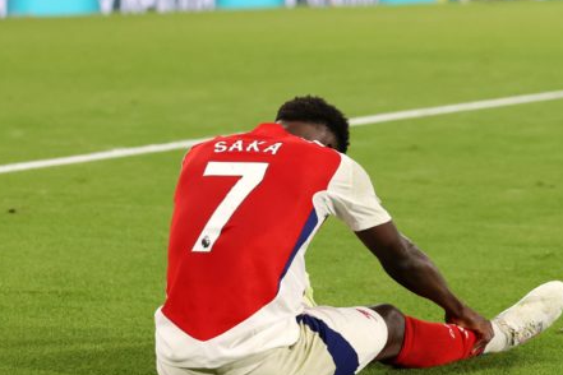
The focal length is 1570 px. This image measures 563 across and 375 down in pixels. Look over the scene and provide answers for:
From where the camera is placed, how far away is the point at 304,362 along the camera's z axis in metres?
5.35

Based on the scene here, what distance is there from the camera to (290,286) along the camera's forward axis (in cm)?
533

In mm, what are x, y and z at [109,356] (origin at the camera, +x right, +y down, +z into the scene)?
(-645, 633, 5945)

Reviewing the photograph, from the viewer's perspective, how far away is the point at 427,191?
398 inches

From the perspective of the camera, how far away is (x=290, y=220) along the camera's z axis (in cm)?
530

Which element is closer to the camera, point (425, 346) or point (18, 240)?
point (425, 346)

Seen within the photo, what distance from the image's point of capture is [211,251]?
5.27 metres

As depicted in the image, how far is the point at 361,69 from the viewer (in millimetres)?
19528

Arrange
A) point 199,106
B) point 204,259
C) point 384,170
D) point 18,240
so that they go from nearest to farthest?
1. point 204,259
2. point 18,240
3. point 384,170
4. point 199,106

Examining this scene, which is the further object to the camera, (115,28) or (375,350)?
(115,28)

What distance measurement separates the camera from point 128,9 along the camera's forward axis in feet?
115

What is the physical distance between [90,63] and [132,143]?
7.88 meters

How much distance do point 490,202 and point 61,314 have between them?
3745 mm

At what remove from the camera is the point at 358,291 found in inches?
283

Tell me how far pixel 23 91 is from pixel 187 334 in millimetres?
11783

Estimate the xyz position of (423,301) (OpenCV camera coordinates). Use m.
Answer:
(0.63, 0.51, 7.00)

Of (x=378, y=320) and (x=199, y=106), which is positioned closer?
(x=378, y=320)

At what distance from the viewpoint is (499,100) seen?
15.9 m

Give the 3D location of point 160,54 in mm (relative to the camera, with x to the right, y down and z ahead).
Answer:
(-1677, -1847, 21839)

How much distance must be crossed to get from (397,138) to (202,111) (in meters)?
2.64

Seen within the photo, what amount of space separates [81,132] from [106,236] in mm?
4827

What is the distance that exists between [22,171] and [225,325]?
6.03 m

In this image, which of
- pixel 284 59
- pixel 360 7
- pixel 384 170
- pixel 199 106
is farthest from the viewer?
pixel 360 7
